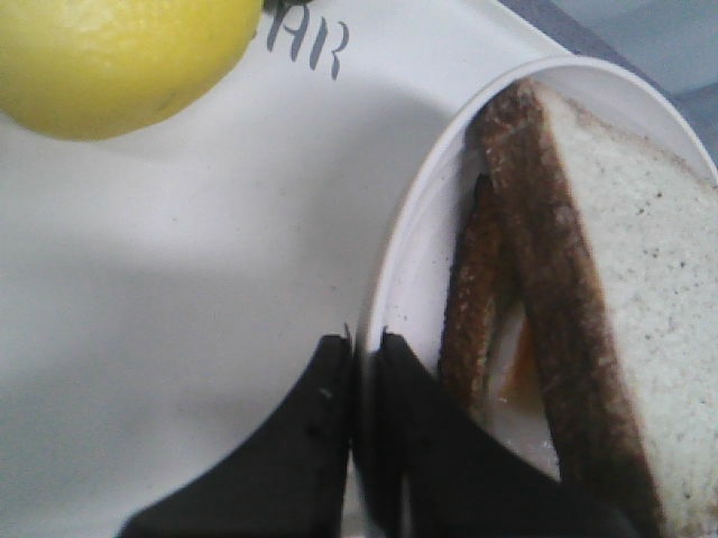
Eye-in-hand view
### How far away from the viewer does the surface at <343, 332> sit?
Approx. 9.0 in.

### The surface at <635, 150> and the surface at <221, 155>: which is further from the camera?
The surface at <221, 155>.

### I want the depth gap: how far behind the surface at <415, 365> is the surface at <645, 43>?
Approx. 15.4 in.

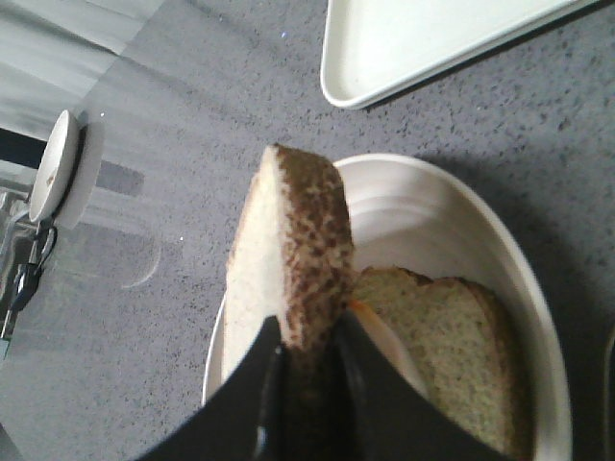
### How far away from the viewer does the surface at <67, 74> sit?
Approx. 34.1 in.

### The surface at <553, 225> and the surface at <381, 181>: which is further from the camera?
The surface at <381, 181>.

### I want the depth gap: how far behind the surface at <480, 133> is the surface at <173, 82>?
Approx. 13.1 in.

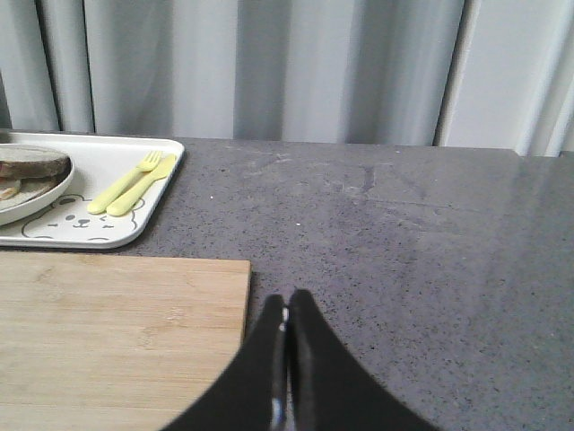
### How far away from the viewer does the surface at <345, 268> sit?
Approx. 16.8 in.

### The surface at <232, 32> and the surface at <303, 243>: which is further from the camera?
The surface at <232, 32>.

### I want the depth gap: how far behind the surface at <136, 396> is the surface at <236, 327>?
Approx. 2.1 in.

